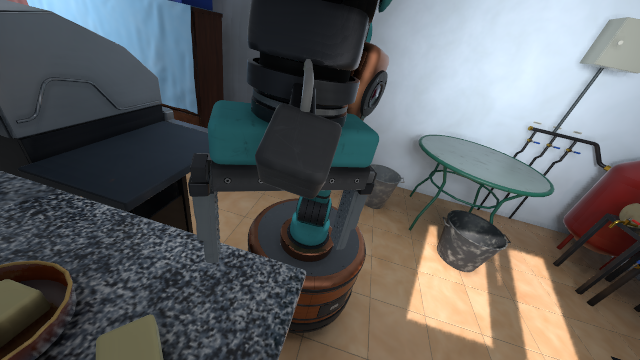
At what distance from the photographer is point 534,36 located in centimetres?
181.8

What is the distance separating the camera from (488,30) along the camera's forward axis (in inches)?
73.27

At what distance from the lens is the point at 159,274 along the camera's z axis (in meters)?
0.38

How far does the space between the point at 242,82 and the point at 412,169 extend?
2072 mm

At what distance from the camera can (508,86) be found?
200.6 centimetres

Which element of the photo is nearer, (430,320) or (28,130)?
(28,130)

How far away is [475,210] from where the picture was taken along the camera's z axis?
2564 millimetres

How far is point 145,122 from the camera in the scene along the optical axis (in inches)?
34.76

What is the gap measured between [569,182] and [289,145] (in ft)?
10.75

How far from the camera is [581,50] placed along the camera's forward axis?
1797mm

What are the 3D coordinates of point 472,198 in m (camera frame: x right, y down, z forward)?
(1.676, 0.203, 2.554)

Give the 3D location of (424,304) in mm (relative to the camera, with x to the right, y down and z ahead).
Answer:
(653, 778, 1451)

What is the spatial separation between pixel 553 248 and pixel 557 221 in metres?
0.42

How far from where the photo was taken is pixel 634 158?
2.05m

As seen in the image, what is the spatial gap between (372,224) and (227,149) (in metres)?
1.99

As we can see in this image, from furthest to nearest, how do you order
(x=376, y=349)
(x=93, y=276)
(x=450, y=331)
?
(x=450, y=331) → (x=376, y=349) → (x=93, y=276)

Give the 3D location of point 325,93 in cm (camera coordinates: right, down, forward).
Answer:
(0.3, -4.5, 12.2)

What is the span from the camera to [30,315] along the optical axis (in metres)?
0.28

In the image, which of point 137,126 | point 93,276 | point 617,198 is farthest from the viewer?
point 617,198

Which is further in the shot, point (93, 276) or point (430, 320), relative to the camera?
point (430, 320)

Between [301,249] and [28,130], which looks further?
[301,249]

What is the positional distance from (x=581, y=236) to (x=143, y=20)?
4.09 m

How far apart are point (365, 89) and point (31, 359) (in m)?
0.45
